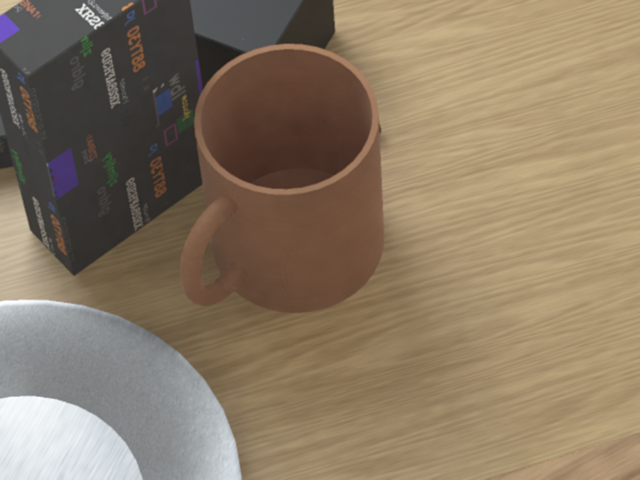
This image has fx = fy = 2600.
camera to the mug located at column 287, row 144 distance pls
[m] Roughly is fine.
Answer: About 1.3 metres
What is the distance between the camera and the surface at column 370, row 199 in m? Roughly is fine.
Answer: About 1.2 metres
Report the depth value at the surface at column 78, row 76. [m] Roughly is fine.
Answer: About 1.2 metres
